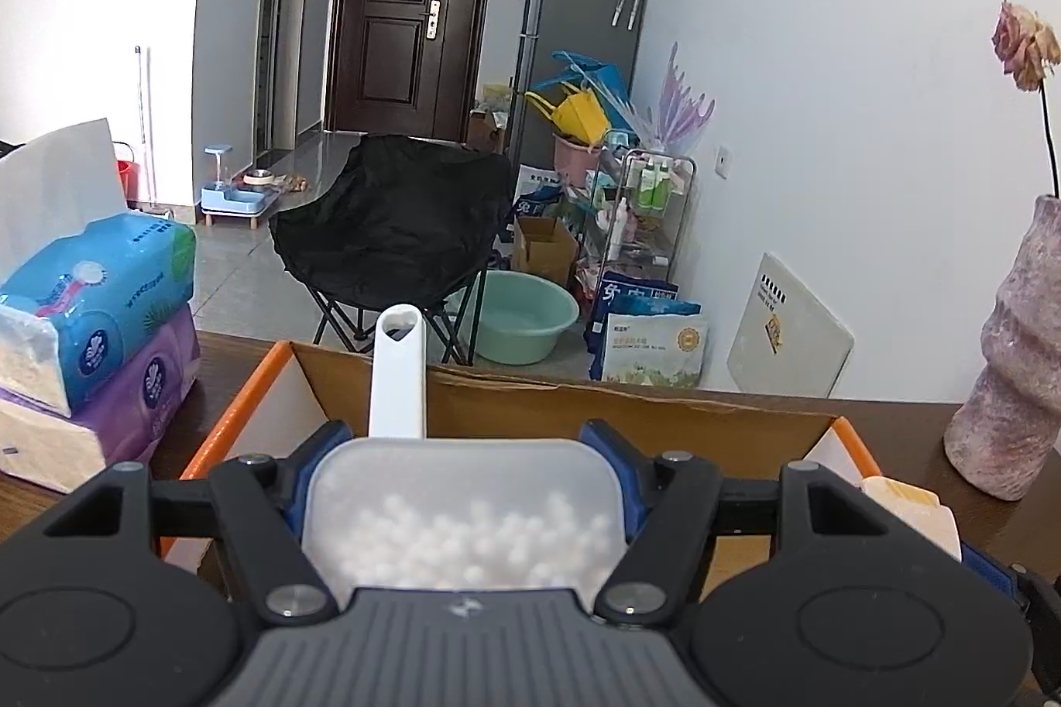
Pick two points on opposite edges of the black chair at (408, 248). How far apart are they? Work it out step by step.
Real size ≈ 54.6 cm
Edges: (269, 221), (488, 265)
Size in pixels = √((488 - 269)² + (265 - 221)²) = 223 px
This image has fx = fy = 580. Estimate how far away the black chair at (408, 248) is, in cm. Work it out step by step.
Depth = focal length · real size / size in pixels = 580 · 54.6 / 223 = 142.0 cm
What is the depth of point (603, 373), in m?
1.531
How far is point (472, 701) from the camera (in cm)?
4.4
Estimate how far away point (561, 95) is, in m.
2.491
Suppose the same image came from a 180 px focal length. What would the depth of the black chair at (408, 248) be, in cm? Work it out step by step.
Depth = focal length · real size / size in pixels = 180 · 54.6 / 223 = 44.1 cm
